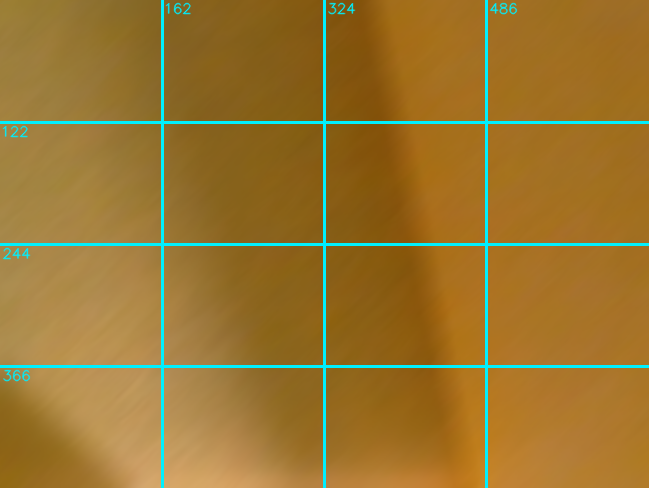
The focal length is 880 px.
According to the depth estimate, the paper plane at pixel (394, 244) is 8.0 cm from the camera.
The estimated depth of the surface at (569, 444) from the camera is 8.9 cm.
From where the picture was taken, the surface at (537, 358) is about 8.6 cm away.
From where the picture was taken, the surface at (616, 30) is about 7.7 cm away.
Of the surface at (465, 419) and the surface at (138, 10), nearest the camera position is the surface at (138, 10).
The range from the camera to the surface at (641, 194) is 8.1 cm.
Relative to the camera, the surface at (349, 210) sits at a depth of 7.7 cm.
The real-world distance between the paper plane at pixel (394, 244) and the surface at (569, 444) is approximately 3.0 cm.
